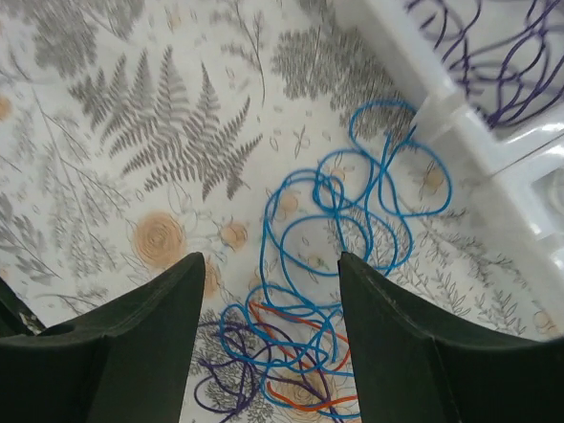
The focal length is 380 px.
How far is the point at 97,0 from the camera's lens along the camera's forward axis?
28.1cm

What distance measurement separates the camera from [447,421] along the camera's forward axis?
0.204 ft

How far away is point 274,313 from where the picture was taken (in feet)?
0.832

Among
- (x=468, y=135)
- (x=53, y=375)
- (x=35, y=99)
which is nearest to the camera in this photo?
(x=53, y=375)

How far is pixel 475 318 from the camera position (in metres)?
0.233

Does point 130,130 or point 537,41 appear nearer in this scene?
point 537,41

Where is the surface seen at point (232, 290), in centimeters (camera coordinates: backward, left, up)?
(-25.9, 3.4, -5.4)

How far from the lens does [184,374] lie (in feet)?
0.386

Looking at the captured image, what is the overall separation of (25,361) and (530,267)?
256 mm

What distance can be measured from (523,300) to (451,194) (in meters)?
0.077

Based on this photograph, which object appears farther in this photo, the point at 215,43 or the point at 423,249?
the point at 215,43

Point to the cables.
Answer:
[341, 227]

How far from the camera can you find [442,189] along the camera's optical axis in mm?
237

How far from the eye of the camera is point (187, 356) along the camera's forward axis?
12.1 centimetres

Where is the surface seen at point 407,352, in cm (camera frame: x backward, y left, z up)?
(-7.3, -2.5, -2.8)

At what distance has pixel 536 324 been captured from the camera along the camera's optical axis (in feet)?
0.745

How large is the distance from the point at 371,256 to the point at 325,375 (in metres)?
0.085

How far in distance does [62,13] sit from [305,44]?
0.194 metres
